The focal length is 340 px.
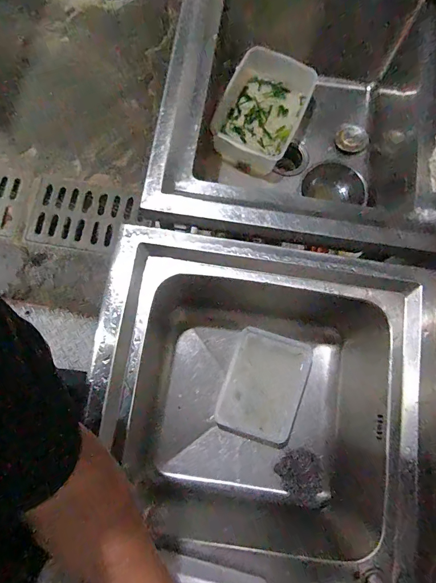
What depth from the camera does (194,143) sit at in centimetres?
64.3

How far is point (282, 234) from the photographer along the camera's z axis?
0.61 meters

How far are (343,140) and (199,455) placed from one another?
2.802 ft

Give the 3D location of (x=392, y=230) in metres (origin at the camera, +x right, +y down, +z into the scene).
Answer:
(0.296, -0.100, 0.594)

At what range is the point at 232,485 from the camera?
74.1 centimetres

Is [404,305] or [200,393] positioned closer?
[404,305]

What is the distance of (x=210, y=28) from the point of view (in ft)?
2.21

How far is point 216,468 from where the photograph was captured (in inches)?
29.97

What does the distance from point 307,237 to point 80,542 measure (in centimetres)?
63.5

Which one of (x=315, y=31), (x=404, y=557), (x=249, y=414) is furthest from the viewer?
(x=315, y=31)

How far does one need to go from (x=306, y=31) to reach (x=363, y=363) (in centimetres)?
77.5

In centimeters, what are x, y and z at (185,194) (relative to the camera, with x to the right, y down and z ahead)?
(-5.7, -16.6, 61.1)

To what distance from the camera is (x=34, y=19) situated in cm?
41.7

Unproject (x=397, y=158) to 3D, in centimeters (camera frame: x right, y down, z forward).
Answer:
(44.2, -32.4, 87.8)

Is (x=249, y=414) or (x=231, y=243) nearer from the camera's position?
(x=231, y=243)

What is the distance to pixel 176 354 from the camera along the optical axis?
0.82 m

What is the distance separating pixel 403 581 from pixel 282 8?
1.12 m

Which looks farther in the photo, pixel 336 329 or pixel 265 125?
pixel 265 125

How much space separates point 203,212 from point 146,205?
10.1 cm

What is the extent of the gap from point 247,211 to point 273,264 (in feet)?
0.35

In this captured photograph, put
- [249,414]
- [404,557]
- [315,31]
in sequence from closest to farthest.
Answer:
[404,557], [249,414], [315,31]

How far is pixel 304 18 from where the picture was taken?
0.83 m

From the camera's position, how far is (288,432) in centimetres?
74.6
